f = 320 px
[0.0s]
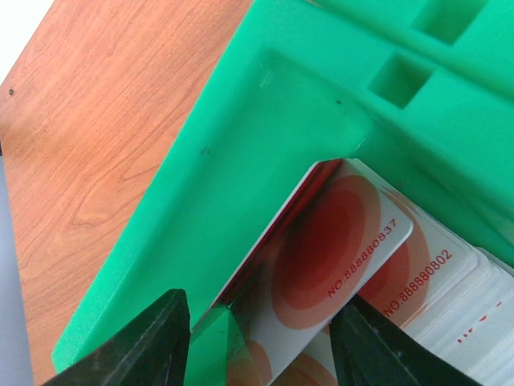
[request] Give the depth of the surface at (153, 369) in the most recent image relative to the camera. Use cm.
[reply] 6.9
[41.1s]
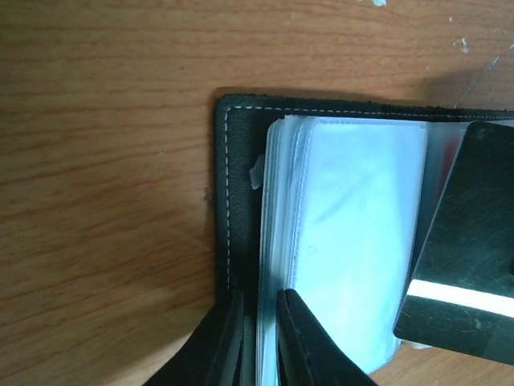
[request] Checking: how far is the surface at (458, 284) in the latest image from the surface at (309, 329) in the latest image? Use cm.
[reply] 8.0
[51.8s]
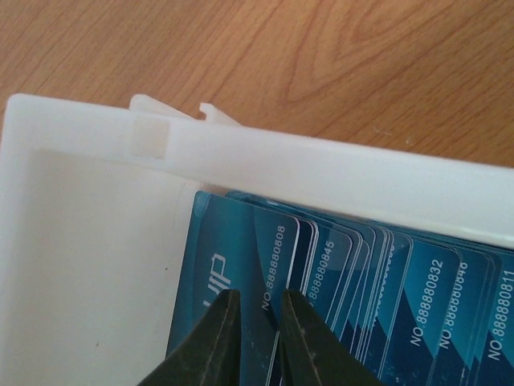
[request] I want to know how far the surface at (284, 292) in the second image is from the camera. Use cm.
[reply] 8.9
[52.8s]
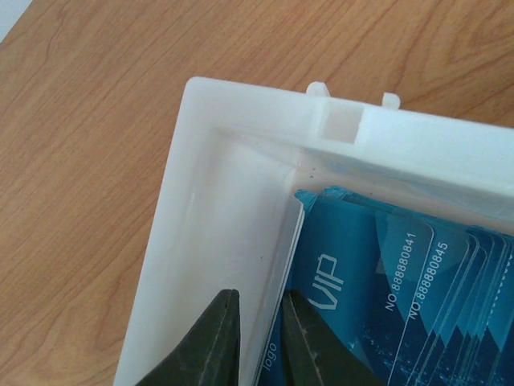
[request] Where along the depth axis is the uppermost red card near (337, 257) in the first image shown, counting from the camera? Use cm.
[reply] 8.5
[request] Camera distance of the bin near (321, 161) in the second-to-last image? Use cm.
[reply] 4.7
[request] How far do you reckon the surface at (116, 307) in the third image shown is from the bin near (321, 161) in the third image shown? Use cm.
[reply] 9.6
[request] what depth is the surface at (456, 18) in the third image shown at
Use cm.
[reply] 11.0
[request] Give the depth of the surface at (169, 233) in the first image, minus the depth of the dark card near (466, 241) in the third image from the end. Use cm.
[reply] -2.8
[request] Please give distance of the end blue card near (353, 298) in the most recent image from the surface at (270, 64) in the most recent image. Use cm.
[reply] 10.5
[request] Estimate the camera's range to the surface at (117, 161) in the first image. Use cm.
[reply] 21.5
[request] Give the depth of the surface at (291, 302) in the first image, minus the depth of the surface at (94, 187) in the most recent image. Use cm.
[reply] -8.9
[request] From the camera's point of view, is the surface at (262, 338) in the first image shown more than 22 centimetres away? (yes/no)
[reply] no
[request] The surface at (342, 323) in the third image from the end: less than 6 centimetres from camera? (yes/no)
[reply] no
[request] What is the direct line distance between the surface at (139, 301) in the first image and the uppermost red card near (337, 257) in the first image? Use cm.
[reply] 5.8
